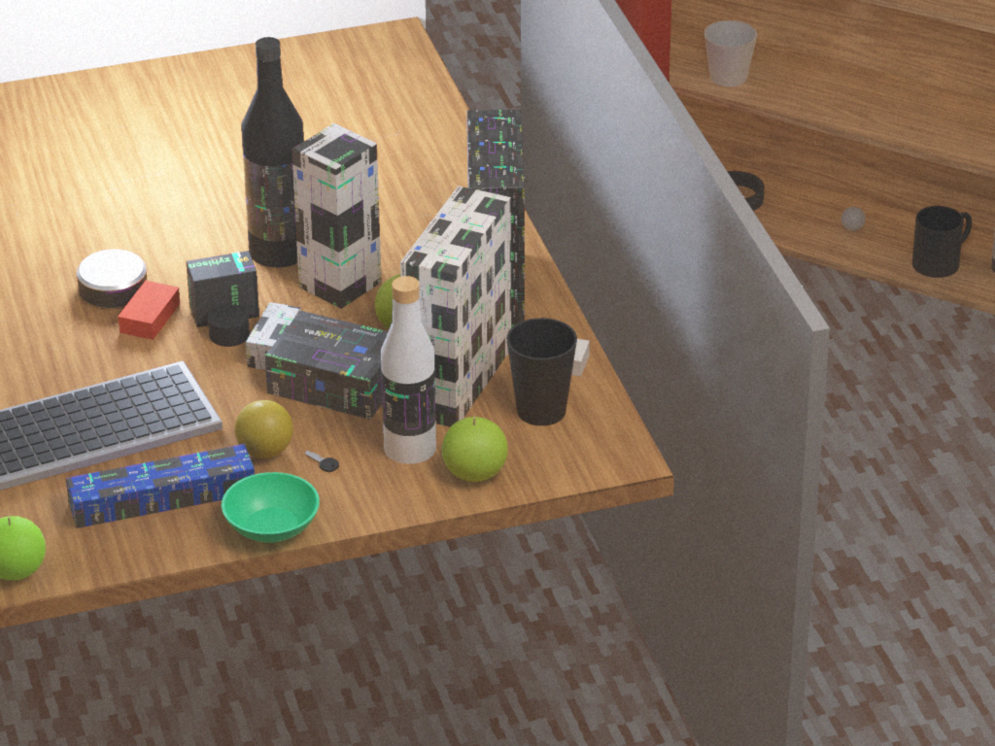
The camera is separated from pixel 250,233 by 401 centimetres.
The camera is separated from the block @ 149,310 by 391 centimetres.
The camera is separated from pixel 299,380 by 378 centimetres.
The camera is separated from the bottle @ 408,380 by 363 centimetres.
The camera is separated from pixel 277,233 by 399 centimetres.
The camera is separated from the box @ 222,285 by 389 centimetres.
